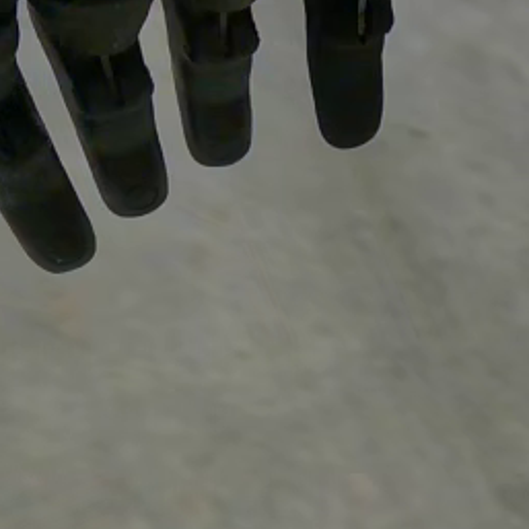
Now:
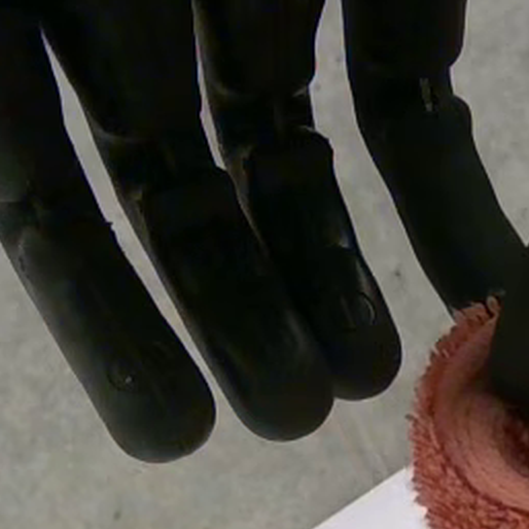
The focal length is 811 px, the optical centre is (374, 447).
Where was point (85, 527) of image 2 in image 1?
out of view
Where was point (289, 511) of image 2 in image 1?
out of view
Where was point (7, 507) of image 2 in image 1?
out of view
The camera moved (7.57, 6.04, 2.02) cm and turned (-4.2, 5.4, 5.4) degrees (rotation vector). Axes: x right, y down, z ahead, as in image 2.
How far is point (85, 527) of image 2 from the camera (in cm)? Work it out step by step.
Match in image 1: out of view, so can't triangulate
Depth ≈ 64.5 cm
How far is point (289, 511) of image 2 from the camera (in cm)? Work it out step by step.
Match in image 1: out of view, so can't triangulate
Depth ≈ 69.8 cm
